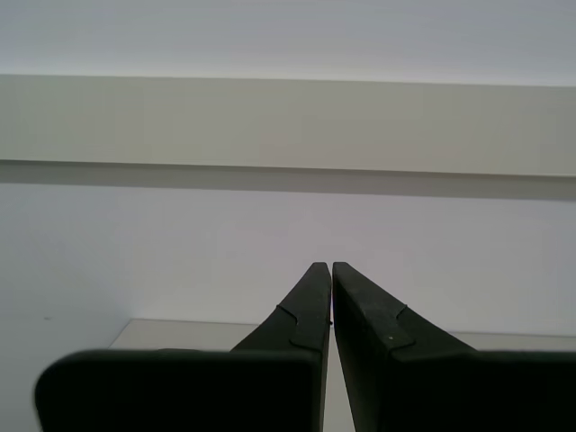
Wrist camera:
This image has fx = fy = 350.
The surface at (x=90, y=85) vs the surface at (x=480, y=356): is the first one nearer the camera? -> no
I'd like the distance from the camera to the surface at (x=327, y=149). Answer in metres. Round it. Answer in a sentence. -> The distance between the lens and the surface at (x=327, y=149) is 0.50 meters.
Tell which is farther away: the surface at (x=555, y=56) or the surface at (x=442, y=363). Answer in a sentence. -> Of the surface at (x=555, y=56) and the surface at (x=442, y=363), the more distant from the viewpoint is the surface at (x=555, y=56).
Estimate the real-world distance between the surface at (x=202, y=104) and the surface at (x=442, y=363). Answer in metres. Round it. Answer in a sentence. -> The distance separating the surface at (x=202, y=104) and the surface at (x=442, y=363) is roughly 0.49 meters.
Work out how far the surface at (x=202, y=104) is from the camera's viewpoint. Answer in metres. Round it. Answer in a sentence. -> The depth of the surface at (x=202, y=104) is 0.48 meters.
What is the depth value of the surface at (x=416, y=91) in metres? Round it. Answer in a sentence. -> By my estimate, the surface at (x=416, y=91) is 0.46 meters from the camera.
